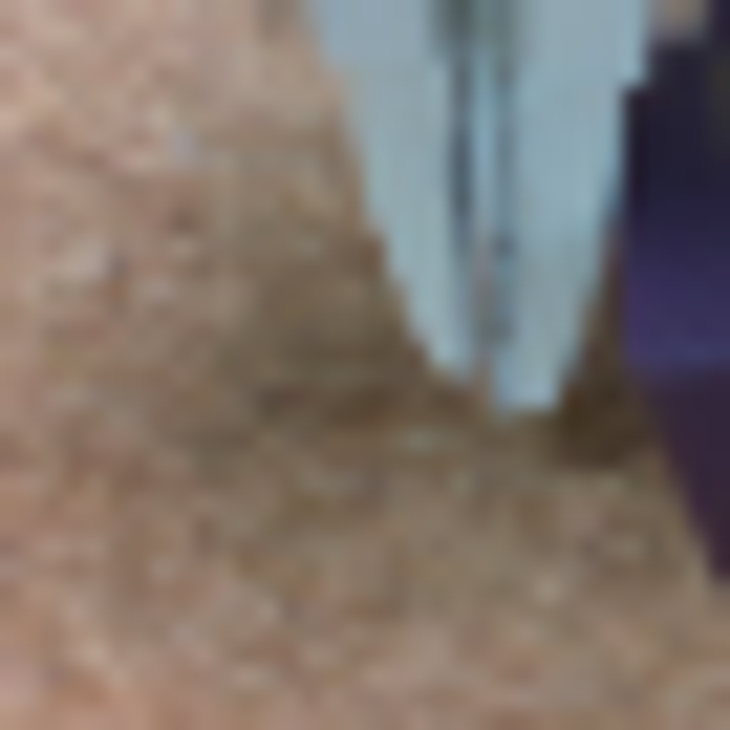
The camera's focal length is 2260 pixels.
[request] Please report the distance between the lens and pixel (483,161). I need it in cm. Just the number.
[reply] 22.1
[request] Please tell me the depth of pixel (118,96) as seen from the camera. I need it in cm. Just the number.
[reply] 23.2
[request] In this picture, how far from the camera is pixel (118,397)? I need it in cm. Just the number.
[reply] 21.1
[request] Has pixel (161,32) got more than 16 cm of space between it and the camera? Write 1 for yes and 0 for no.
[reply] 1
